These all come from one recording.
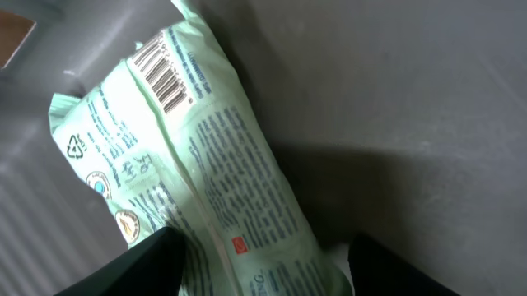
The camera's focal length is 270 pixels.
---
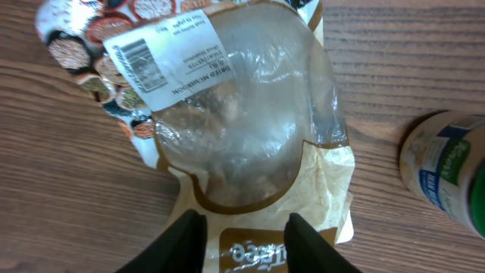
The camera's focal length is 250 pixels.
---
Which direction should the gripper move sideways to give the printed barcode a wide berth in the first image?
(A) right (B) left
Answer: A
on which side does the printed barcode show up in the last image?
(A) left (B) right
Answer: A
